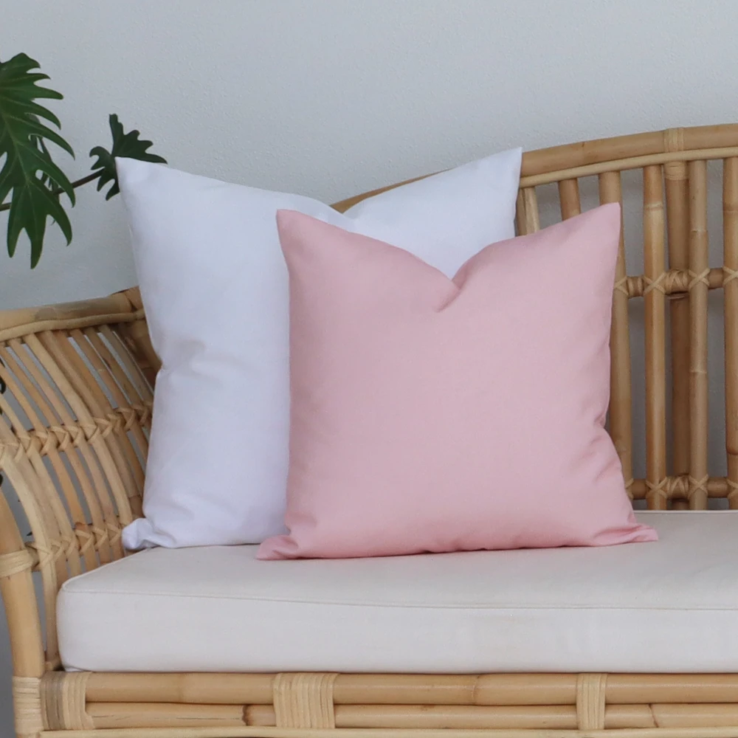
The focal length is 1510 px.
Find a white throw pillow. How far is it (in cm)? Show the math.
Pixel: (249, 329)
Endpoints: (125, 545), (515, 149)
Apparent size = √((515 − 125)² + (545 − 149)²) = 556 px
True size ≈ 67.8 cm
Distance from the camera = focal length × true size / apparent size = 1510 × 67.8 / 556 = 184.1 cm
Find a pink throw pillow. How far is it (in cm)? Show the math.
Pixel: (451, 396)
Endpoints: (291, 423), (607, 367)
Apparent size = √((607 − 291)² + (423 − 367)²) = 321 px
True size ≈ 35.7 cm
Distance from the camera = focal length × true size / apparent size = 1510 × 35.7 / 321 = 167.9 cm
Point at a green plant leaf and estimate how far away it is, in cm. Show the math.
Pixel: (120, 150)
Endpoints: (97, 190), (139, 131)
Apparent size = √((139 − 97)² + (190 − 131)²) = 72 px
True size ≈ 10.5 cm
Distance from the camera = focal length × true size / apparent size = 1510 × 10.5 / 72 = 220.2 cm
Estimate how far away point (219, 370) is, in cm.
182.6
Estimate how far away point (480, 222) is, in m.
1.913
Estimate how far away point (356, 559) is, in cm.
167.5
